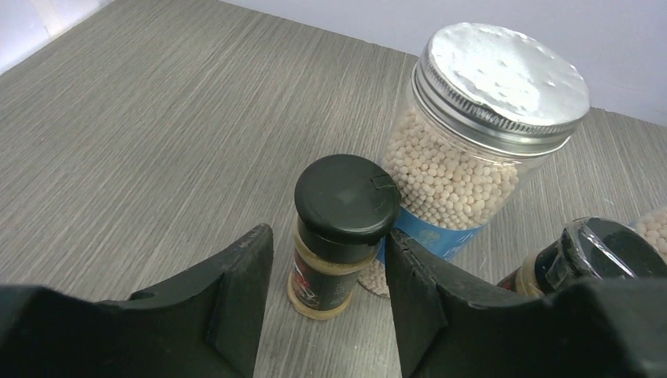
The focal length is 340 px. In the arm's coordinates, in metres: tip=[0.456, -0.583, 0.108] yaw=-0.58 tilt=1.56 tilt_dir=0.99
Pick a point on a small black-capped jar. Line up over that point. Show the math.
Small black-capped jar: at (346, 192)
Spot straight below the gripper: (327, 231)
Offset right in the image ≈ 0.004 m
Offset up in the image ≈ -0.001 m
Image right, in the arm's axes = (cos(yaw), sin(yaw)) = (cos(-0.58), sin(-0.58)) = (0.836, -0.548)
Image up, in the arm's axes = (-sin(yaw), cos(yaw)) = (0.548, 0.836)
Move = offset right · image right + offset up · image up = 0.004 · (0.836, -0.548) + (-0.001) · (0.548, 0.836) = (0.003, -0.003) m
New position = tip + move = (0.456, -0.583) + (0.003, -0.003) = (0.459, -0.586) m
Distance to move = √(0.003² + (-0.003)²) = 0.004 m
Lined up already (within 0.02 m)? 0.004 < 0.02, so yes
